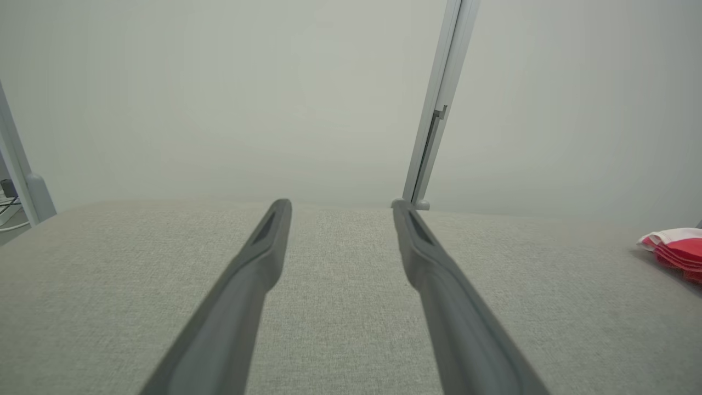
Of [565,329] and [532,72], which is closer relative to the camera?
[565,329]

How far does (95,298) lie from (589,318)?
0.471 metres

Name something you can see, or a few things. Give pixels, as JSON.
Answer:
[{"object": "garment", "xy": [674, 249]}]

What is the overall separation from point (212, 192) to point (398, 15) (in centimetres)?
62.7

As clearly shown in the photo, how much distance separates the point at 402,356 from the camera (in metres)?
0.211

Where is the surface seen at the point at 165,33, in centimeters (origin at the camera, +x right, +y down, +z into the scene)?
(-39.2, -32.7, 55.7)

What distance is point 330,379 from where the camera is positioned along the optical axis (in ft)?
0.624

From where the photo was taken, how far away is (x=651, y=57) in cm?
62.3

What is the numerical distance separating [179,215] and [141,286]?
144 millimetres

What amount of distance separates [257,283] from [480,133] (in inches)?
28.86

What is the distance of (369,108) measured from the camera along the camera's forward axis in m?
0.650

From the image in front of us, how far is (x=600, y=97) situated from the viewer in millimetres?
665

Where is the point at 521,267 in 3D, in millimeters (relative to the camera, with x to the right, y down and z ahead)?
(209, 98, 327)

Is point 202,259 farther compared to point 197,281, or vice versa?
point 202,259

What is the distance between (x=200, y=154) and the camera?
0.680 metres

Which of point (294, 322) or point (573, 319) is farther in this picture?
point (573, 319)

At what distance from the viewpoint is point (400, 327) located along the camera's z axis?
235mm

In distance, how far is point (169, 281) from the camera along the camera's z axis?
0.836 feet
